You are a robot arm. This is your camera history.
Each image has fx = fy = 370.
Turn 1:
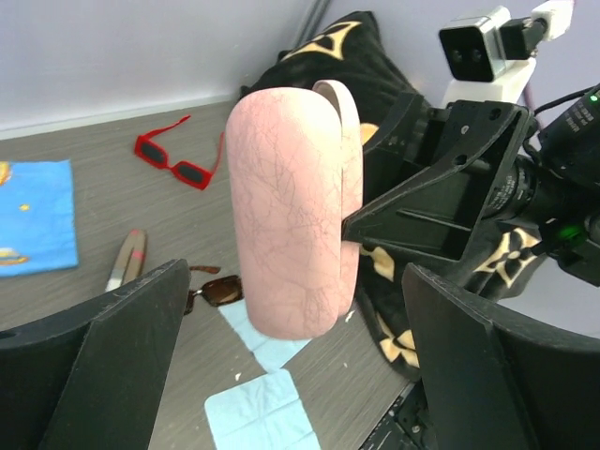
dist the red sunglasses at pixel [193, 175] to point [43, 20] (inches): 12
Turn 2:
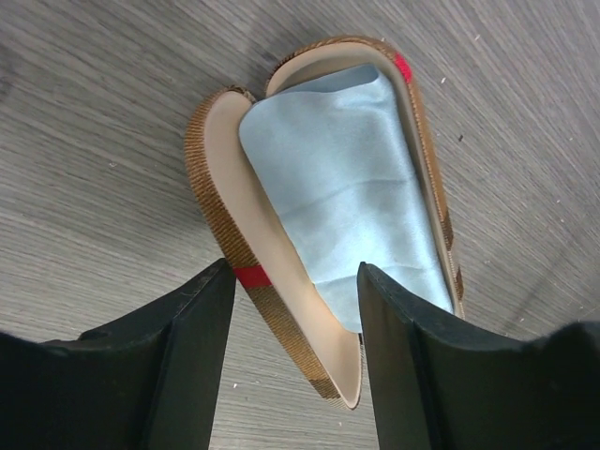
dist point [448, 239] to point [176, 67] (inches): 5
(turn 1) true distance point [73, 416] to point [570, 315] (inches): 36
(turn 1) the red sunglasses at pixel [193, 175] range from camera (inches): 26
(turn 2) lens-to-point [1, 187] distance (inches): 5
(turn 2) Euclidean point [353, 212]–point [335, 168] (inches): 1
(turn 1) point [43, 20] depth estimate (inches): 20
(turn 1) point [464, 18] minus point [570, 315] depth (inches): -20
